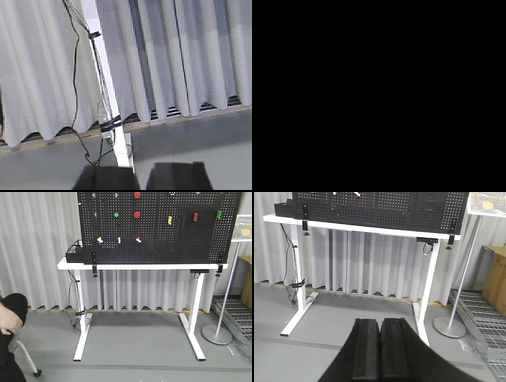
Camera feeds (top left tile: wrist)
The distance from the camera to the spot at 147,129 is 2.08 meters.
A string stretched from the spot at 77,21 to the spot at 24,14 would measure 0.21 meters.
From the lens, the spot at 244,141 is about 1.84 meters away.
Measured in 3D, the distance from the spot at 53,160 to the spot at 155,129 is 0.46 meters.
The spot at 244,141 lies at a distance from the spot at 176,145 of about 0.27 meters.
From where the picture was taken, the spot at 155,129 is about 2.06 meters away.
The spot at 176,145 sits 1.91 meters from the camera.
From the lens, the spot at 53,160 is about 1.98 meters away.
